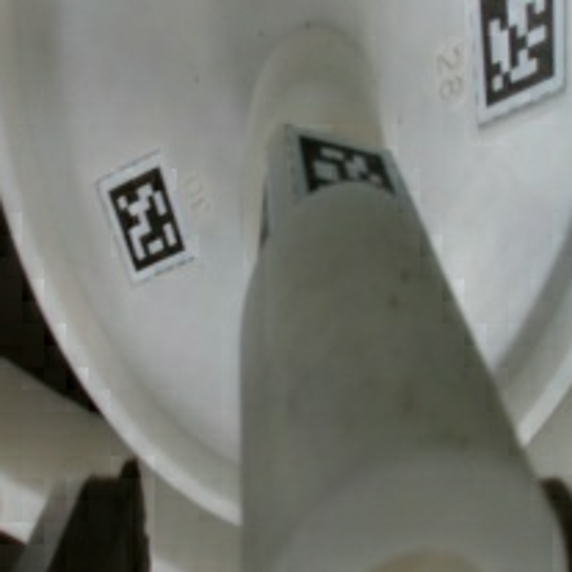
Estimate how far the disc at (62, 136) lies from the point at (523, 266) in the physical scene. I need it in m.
0.165 meters.
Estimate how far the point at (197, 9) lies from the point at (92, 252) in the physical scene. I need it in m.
0.068 meters.
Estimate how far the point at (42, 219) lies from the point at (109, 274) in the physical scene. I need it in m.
0.025 meters.
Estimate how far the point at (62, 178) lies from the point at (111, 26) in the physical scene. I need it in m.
0.038 meters.
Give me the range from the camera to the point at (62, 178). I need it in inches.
6.1 inches.
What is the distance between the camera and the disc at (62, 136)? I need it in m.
0.150 meters.
